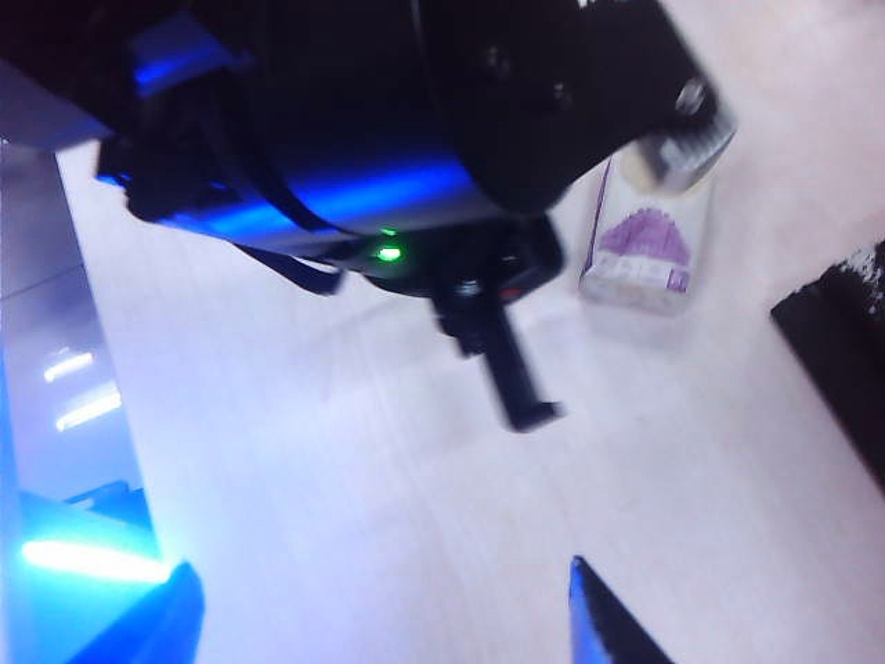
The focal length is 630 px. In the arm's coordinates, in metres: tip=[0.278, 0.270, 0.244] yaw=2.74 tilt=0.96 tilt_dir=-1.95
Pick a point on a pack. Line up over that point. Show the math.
Pack: at (647, 248)
Spot straight below the gripper: (451, 596)
Offset right in the picture ≈ 0.095 m
Offset up in the picture ≈ 0.159 m
Picture right, in the arm's axes = (cos(yaw), sin(yaw)) = (cos(2.74), sin(2.74)) = (-0.920, 0.391)
Picture up, in the arm's axes = (-sin(yaw), cos(yaw)) = (-0.391, -0.920)
Move = offset right · picture right + offset up · picture up = 0.095 · (-0.920, 0.391) + 0.159 · (-0.391, -0.920) = (-0.150, -0.109) m
Goal = tip + move = (0.278, 0.270) + (-0.150, -0.109) = (0.128, 0.161) m
Distance to move = √((-0.150)² + (-0.109)²) = 0.185 m
Lined up to begin with (within 0.02 m)? 0.185 ≥ 0.02, so no
